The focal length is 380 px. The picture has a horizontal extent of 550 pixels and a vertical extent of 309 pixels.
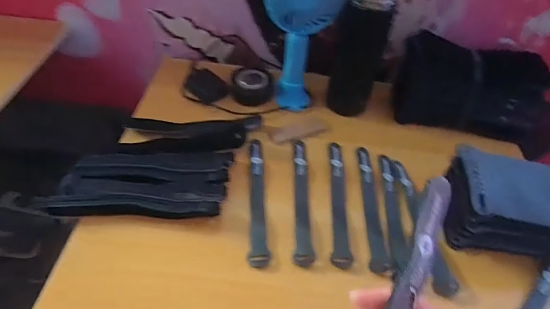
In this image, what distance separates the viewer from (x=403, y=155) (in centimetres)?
58.1

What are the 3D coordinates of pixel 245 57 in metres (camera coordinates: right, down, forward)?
(-0.057, -0.192, 0.752)

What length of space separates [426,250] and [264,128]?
0.392 meters

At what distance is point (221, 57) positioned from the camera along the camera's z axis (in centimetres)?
75.7

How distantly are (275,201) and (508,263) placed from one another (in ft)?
0.956

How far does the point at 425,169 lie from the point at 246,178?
0.261 meters

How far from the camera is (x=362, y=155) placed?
57.7 centimetres

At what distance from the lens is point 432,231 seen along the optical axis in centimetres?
23.4

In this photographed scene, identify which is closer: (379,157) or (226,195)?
(226,195)

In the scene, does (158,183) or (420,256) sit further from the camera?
(158,183)

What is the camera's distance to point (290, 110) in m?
0.636

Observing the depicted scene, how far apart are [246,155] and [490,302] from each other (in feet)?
1.150

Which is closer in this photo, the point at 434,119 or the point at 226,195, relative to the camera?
the point at 226,195

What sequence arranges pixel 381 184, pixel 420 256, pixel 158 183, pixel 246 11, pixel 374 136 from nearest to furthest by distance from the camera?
pixel 420 256
pixel 158 183
pixel 381 184
pixel 374 136
pixel 246 11

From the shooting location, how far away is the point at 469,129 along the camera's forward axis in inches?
24.20

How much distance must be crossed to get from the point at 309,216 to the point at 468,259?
0.644ft

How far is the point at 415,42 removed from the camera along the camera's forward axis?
2.083 ft

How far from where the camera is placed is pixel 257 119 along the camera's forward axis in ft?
1.968

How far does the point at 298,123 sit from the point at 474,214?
29.7 centimetres

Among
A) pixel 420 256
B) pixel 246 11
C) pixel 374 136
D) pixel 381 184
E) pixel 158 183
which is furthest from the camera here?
pixel 246 11

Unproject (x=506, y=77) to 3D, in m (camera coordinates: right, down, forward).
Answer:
(0.373, -0.125, 0.614)

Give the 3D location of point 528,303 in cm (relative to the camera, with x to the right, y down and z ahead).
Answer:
(29.3, 17.2, 43.9)

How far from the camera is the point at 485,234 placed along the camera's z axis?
1.417ft
